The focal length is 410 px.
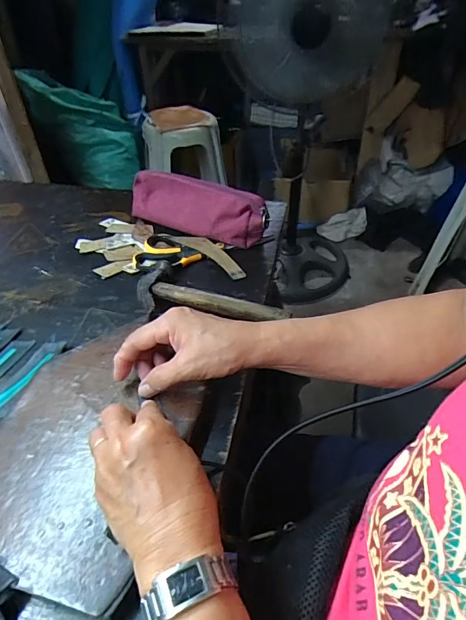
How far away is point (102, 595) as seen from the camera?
271 millimetres

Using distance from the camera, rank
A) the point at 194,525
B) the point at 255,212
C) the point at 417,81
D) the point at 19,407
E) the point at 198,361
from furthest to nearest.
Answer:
the point at 417,81 → the point at 255,212 → the point at 19,407 → the point at 198,361 → the point at 194,525

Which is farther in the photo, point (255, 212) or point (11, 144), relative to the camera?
point (11, 144)

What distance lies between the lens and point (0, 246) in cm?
63.2

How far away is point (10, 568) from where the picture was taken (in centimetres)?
28.5

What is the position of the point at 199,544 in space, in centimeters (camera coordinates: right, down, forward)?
(-2.0, 14.3, 24.8)

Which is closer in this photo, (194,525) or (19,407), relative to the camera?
(194,525)

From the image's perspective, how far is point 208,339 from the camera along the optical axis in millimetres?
348

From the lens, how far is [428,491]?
0.21 m

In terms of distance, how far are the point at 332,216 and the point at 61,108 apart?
125.0 cm

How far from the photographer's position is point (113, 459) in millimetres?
271

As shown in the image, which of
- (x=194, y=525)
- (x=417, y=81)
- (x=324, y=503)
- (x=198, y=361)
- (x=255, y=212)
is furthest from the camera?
(x=417, y=81)

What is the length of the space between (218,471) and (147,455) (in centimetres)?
10.1

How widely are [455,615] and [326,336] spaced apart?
0.22 metres

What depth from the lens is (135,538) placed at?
10.01 inches

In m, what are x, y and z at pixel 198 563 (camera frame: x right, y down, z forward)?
(-0.020, 0.147, 0.236)

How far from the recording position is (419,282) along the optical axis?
4.987 ft

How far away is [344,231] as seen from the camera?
1.83 meters

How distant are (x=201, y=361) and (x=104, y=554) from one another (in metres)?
0.16

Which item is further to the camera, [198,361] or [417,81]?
[417,81]

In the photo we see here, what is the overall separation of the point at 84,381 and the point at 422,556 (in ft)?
1.05

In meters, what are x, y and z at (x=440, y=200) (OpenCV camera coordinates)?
(0.883, -0.466, 1.731)

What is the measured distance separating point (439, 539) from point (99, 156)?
195.8cm
